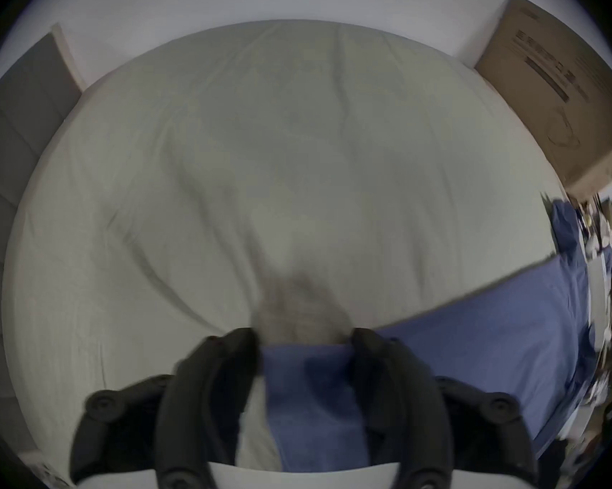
Is the spot at column 180, row 320 nearer the camera than the spot at column 388, row 353 is? Return JSON.
Answer:
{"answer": false}
Which of the spot at column 236, row 239 and the spot at column 269, row 159 is the camera farther from? Return JSON.
Answer:
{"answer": "spot at column 269, row 159"}
What is the depth value of the spot at column 316, row 259 (centimeters)? Return JSON.
Answer:
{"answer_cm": 12.5}
Between the spot at column 316, row 259 and the spot at column 236, row 239, what's the distance (centimeters)? Return JSON.
Answer:
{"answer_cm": 5.2}
the depth at the spot at column 388, row 286 (centimeters)? Return JSON.
Answer:
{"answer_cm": 12.3}
